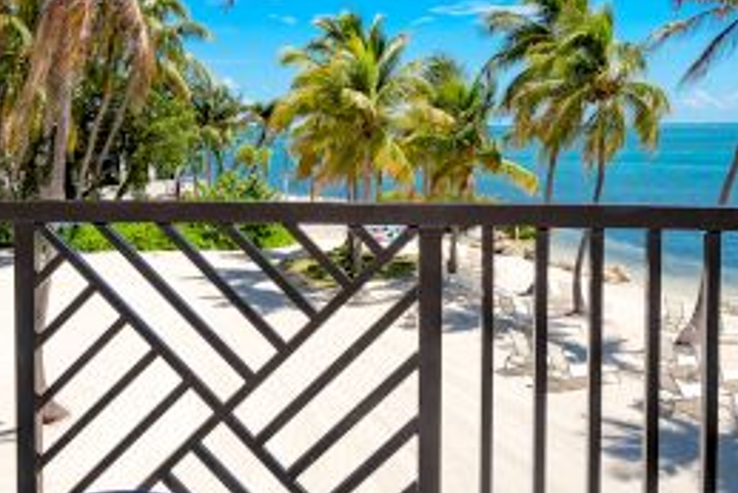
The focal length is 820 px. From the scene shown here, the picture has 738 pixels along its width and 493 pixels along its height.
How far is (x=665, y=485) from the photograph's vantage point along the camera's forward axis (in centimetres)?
1249

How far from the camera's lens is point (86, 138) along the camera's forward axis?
24346 mm

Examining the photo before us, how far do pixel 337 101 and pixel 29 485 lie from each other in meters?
18.2

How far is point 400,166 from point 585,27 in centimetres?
544

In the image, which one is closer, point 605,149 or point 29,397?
point 29,397

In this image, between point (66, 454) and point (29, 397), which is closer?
point (29, 397)

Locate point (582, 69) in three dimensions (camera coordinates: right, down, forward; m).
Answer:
(4.95, -4.36, 21.21)

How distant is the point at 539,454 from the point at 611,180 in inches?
2548

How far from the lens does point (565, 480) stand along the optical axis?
37.5 feet

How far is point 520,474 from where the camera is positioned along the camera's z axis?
1166 cm

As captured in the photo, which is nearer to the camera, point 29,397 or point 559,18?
point 29,397

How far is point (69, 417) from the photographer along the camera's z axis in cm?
1170

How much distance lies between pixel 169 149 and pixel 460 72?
9302mm

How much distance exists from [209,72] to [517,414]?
18.2 meters

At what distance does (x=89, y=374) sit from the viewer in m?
12.6

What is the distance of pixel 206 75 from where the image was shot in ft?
90.8

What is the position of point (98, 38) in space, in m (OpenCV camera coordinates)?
(-3.95, -3.05, 11.27)

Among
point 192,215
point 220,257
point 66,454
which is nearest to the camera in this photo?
point 192,215

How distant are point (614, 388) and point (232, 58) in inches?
2559

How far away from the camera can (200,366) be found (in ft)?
42.9

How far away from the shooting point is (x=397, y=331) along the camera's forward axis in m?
16.6

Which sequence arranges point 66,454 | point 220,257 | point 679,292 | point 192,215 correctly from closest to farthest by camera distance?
point 192,215
point 66,454
point 220,257
point 679,292

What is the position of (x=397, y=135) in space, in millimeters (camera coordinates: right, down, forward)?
(583, -2828, 21037)
